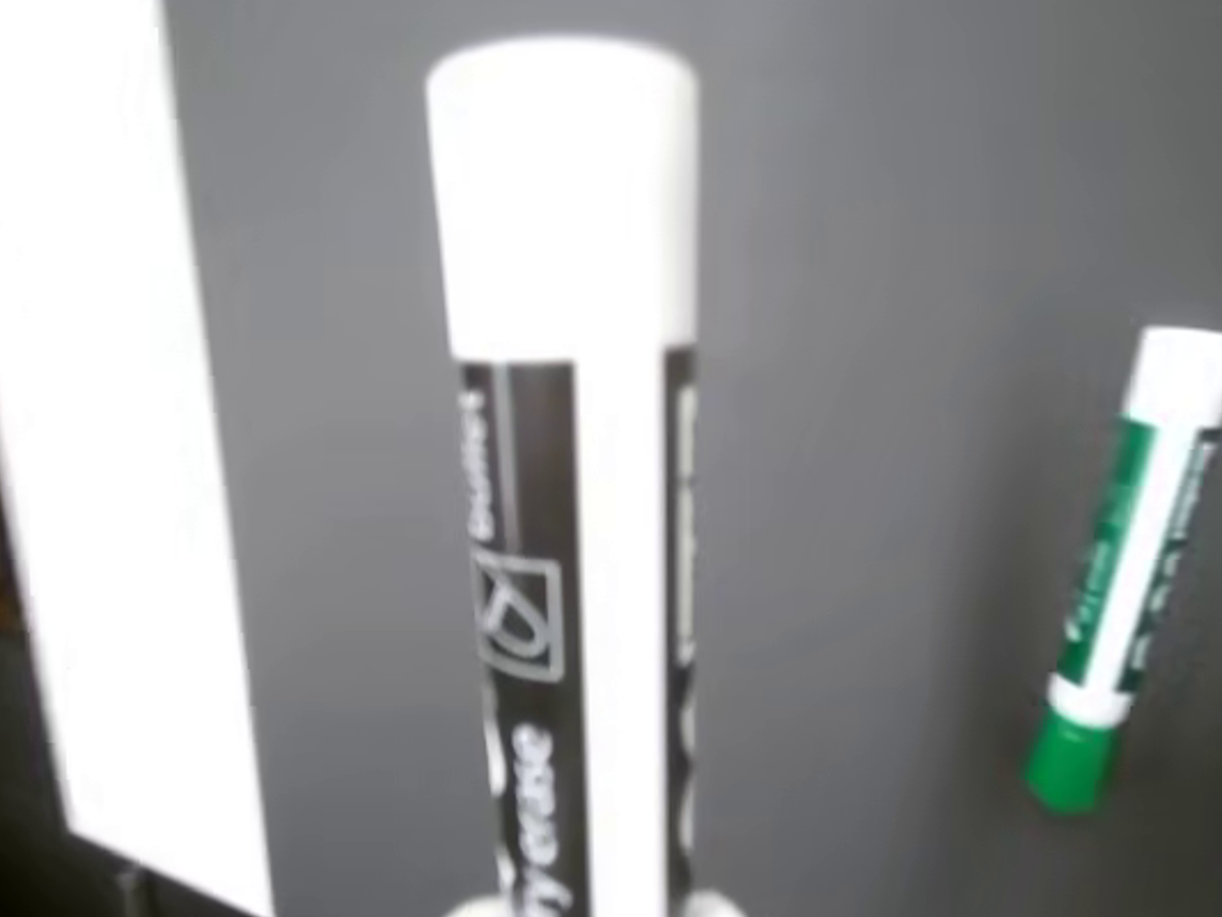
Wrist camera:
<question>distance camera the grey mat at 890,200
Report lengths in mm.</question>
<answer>184</answer>
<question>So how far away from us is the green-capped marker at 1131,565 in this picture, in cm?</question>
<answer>16.3</answer>
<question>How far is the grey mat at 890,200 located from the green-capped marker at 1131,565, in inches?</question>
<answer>3.8</answer>
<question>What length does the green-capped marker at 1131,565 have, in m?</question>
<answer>0.109</answer>
